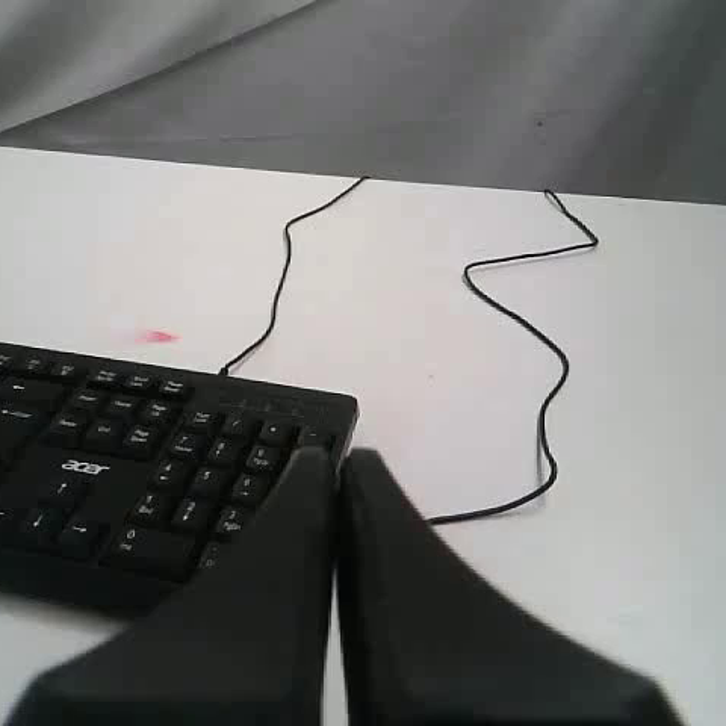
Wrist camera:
In the end effector's own frame, reaching the key at x=148, y=551 takes a move of 7 centimetres to the left, 11 centimetres down and 15 centimetres forward.
In the photo, the keyboard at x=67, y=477 is found to the left of the gripper.
The keyboard appears at a camera distance of 33 centimetres.
